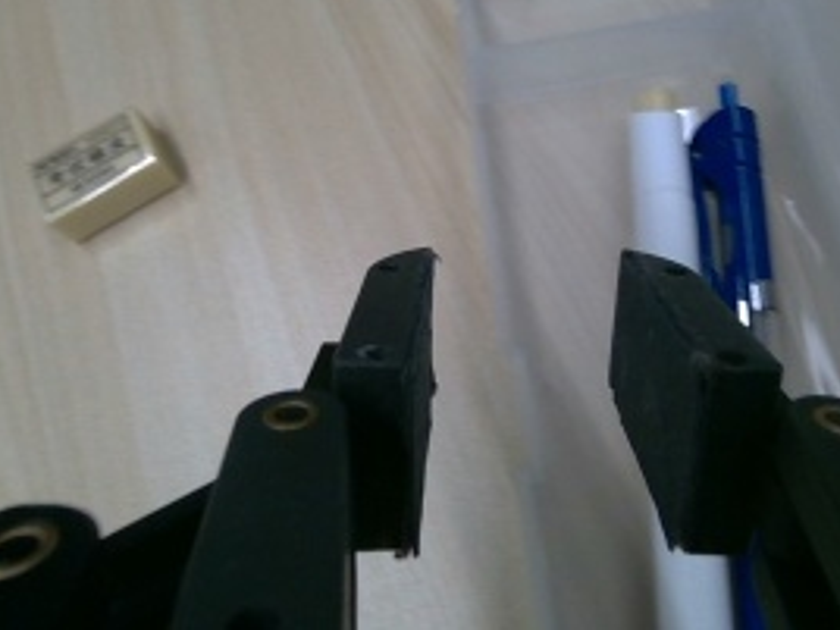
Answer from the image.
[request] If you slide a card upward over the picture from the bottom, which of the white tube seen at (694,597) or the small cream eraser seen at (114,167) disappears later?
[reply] the small cream eraser
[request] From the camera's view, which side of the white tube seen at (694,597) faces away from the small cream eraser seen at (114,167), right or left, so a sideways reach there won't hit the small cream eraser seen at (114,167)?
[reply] right
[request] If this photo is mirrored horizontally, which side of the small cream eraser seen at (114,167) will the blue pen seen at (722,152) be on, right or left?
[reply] left
